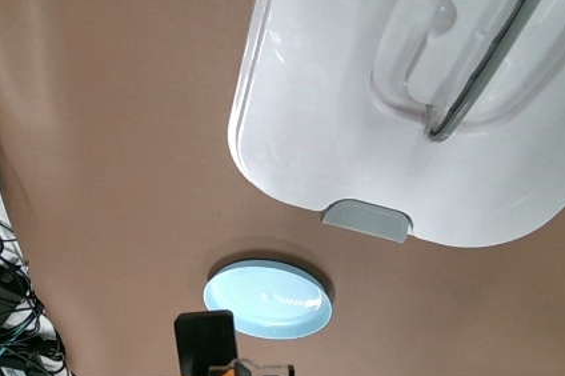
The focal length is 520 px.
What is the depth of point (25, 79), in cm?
53.8
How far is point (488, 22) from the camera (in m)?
0.26
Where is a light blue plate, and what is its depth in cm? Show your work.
Position in the image: (275, 300)
Edge pixels: (204, 300), (329, 300)
Size in the image = 329 - 204 = 125 px
Real size ≈ 18.2 cm
Distance = focal length · real size / size in the image = 520 · 18.2 / 125 = 75.7 cm
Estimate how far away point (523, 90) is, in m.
0.29
